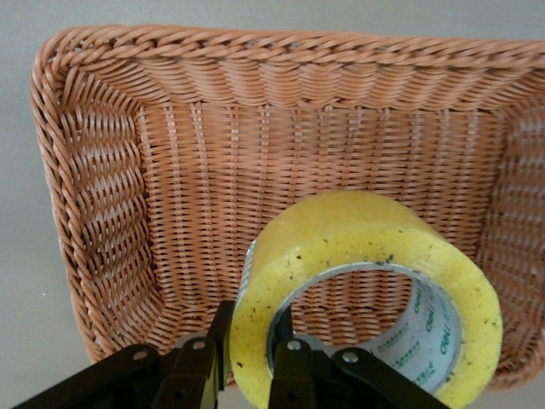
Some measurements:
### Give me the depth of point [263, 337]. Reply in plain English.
It's 12.9 cm away.

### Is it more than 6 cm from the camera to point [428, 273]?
yes

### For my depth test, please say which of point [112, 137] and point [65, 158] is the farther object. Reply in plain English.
Point [112, 137] is further away.

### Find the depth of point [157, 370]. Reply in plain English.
11.0 cm, roughly.

